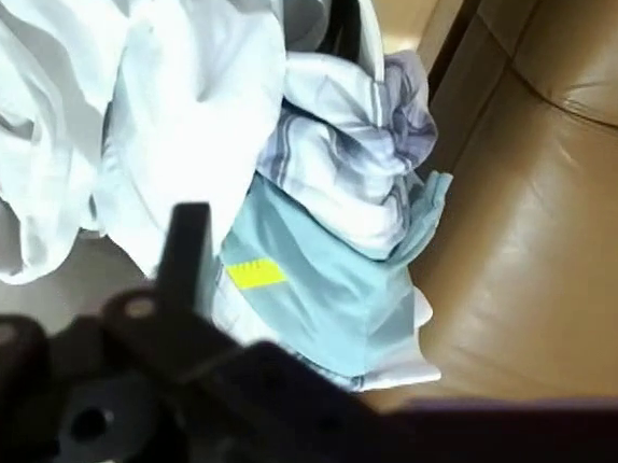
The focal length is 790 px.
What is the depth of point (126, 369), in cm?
11.0
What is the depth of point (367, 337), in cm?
55.1
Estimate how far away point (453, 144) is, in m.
1.119
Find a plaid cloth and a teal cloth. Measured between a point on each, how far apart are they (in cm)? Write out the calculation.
Plaid cloth: at (351, 140), depth ≈ 50.3 cm
Teal cloth: at (337, 312), depth ≈ 54.1 cm
Gap across the image ≈ 11.8 cm
Depth gap = 54.1 − 50.3 = 3.8 cm
Straight-line distance = √(gap across the image² + depth gap²) = √(11.8² + 3.8²) = 12.4 cm
